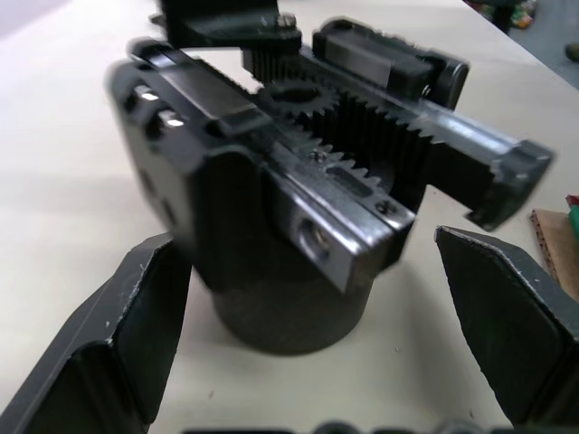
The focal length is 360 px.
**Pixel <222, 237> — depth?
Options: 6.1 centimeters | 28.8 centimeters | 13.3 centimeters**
6.1 centimeters

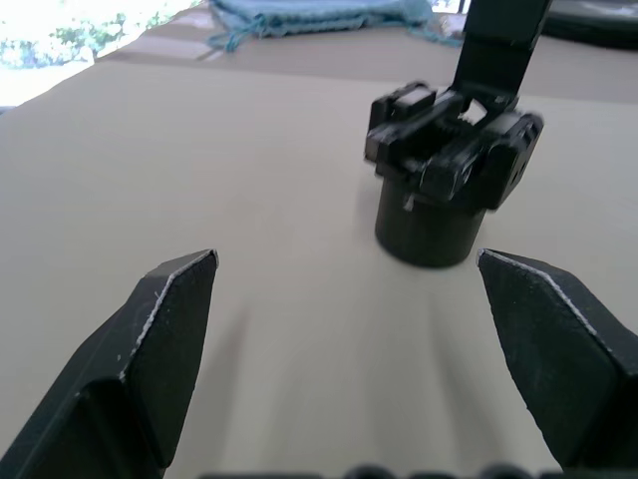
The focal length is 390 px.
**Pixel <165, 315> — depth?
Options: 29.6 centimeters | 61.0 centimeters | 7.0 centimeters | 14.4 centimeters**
7.0 centimeters

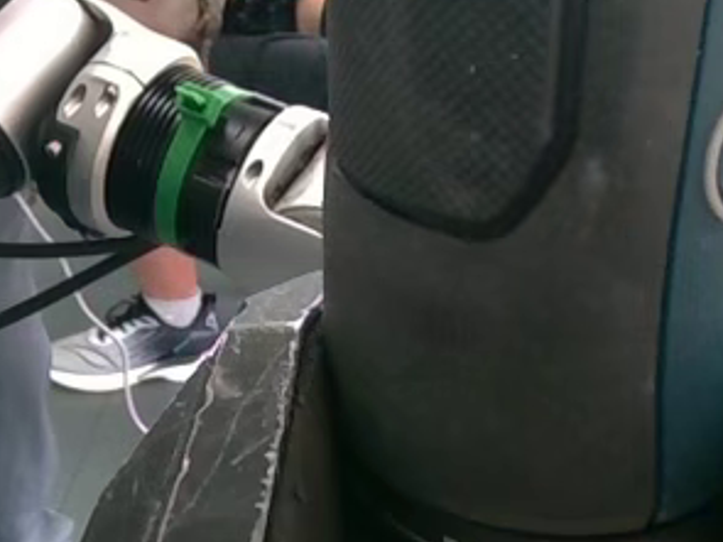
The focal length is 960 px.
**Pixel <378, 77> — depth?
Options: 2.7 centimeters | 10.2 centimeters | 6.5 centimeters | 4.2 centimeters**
6.5 centimeters

